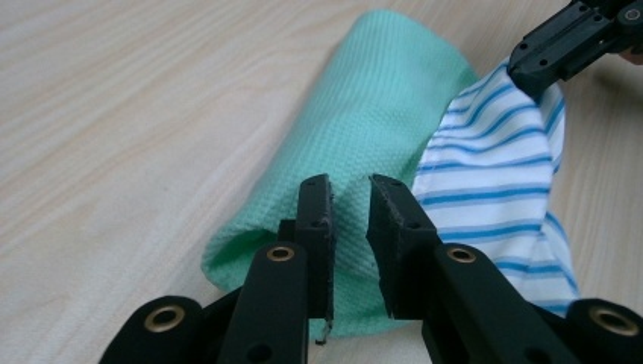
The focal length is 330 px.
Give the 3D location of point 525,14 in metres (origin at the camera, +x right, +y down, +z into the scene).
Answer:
(0.171, -0.141, 0.274)

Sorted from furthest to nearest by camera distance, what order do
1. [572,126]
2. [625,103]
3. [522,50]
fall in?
[625,103] → [572,126] → [522,50]

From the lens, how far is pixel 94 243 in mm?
130

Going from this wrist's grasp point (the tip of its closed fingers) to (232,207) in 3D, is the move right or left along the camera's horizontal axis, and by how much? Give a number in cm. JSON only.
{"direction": "left", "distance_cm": 4.9}

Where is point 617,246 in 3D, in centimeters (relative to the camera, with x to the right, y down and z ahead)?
(16.1, 3.5, 17.8)

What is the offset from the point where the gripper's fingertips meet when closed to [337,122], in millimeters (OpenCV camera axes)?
(-3, -31, 18)

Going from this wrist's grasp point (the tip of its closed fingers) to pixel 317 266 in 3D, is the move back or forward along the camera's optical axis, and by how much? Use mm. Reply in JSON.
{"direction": "back", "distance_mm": 39}

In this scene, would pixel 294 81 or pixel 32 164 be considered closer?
pixel 32 164

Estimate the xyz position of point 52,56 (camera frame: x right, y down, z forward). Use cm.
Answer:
(-13.8, -6.4, 16.7)

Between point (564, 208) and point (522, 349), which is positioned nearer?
point (522, 349)

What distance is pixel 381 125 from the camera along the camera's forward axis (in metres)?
0.135

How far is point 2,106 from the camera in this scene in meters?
0.150

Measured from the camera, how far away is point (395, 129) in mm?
134

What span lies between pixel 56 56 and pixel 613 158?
1.085 feet

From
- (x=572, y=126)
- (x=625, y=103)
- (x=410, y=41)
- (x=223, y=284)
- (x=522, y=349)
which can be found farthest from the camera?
(x=625, y=103)

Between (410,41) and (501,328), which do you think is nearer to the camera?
(501,328)

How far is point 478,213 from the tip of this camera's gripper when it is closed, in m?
0.046

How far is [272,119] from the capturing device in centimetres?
17.4

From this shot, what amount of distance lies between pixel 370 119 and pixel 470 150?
0.044 m

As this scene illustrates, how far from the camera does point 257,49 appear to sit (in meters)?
0.197

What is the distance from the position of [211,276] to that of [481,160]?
0.360 ft

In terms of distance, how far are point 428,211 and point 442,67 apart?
9.8 cm

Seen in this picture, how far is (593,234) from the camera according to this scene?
17.9cm

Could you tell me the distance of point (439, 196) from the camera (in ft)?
0.406

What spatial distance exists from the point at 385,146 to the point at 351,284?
0.169 feet

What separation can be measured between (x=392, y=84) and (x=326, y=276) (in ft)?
0.349

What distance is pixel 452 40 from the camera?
0.780 ft
